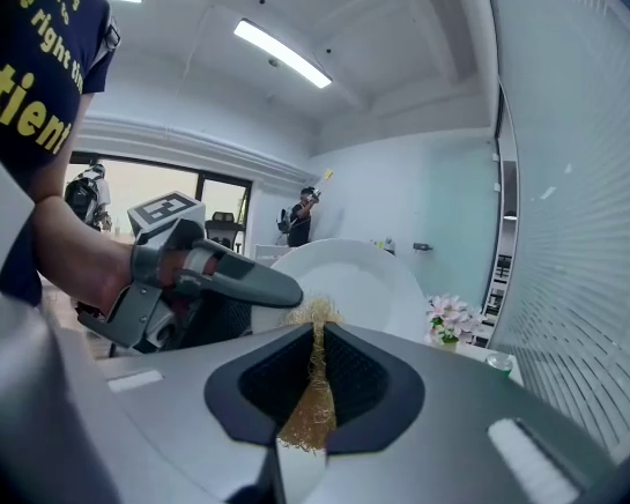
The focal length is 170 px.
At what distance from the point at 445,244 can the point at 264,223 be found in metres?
2.850

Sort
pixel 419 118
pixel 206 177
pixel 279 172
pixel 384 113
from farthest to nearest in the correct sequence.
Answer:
pixel 279 172
pixel 206 177
pixel 384 113
pixel 419 118

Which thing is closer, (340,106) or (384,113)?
(384,113)

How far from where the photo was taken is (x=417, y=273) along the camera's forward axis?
1.949 meters

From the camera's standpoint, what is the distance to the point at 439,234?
5.690 feet

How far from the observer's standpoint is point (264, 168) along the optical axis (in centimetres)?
278.0

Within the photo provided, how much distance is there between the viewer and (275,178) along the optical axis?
3066mm

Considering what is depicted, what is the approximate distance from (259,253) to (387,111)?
2842 millimetres

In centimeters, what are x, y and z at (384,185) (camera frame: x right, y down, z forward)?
(97.6, -93.0, 222.7)

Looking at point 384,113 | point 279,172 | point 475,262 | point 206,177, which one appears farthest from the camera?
point 279,172

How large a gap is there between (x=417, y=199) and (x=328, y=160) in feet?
6.102

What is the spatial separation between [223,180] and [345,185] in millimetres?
2103

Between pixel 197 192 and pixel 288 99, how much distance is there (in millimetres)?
2335

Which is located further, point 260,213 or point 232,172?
point 260,213

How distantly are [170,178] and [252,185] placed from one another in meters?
1.392

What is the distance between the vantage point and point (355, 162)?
2.576 metres

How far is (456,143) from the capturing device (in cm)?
147.8

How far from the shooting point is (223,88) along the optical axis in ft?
6.302

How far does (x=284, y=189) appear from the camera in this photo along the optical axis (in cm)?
325.2

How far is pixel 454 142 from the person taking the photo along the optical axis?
4.873ft

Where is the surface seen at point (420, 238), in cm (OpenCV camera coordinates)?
(128.4, -14.7, 191.3)

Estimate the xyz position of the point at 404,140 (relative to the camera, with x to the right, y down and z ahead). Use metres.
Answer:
(1.239, -1.546, 1.968)

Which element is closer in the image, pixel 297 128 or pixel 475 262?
pixel 475 262
